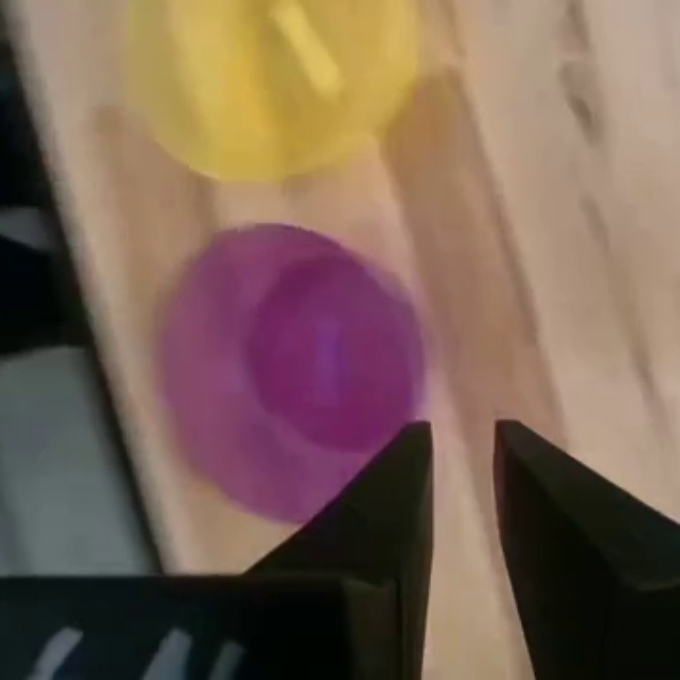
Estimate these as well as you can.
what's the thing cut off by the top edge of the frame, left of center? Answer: It's a yellow, see-through round container, like a bowl or cup, with a small yellow stick-shaped thing in it.
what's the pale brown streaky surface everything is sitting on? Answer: a wooden tabletop
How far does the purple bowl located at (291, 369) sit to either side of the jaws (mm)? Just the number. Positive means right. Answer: -67
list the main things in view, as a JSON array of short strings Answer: ["purple translucent bowl or cup", "yellow translucent bowl or cup", "wooden surface", "black gripper fingers"]
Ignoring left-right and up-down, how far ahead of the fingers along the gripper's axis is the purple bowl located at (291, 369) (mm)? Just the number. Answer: 167
